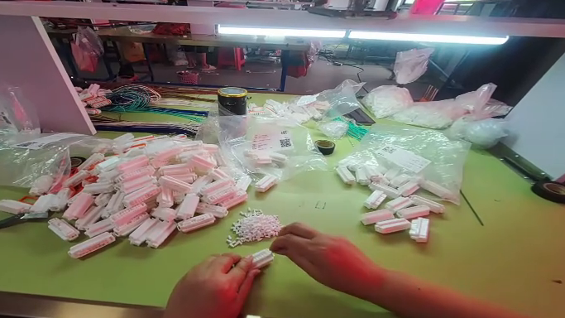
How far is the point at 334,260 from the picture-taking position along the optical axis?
29.9 cm

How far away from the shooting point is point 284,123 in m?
0.76

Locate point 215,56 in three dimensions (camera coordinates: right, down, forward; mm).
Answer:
(-900, -1791, 3538)

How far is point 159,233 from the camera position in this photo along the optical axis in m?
0.38

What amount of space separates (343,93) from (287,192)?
41.5cm

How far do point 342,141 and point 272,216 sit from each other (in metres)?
0.37

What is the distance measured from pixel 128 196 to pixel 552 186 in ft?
2.63

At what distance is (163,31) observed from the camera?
2.17 meters

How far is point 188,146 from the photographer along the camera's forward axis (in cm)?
48.5

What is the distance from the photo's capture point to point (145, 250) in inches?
14.34

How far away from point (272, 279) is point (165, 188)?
9.74 inches

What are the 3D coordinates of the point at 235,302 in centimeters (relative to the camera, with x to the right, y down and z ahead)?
(-5.2, 20.5, 28.1)

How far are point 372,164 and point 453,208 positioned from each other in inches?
6.76

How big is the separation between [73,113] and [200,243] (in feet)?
1.70

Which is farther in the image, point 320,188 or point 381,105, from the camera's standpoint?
point 381,105

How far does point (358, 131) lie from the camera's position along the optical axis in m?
0.77

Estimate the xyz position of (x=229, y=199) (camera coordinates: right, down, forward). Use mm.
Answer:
(-93, 93, 449)

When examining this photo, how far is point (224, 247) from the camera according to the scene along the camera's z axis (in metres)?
0.39

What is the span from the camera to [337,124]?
745 millimetres
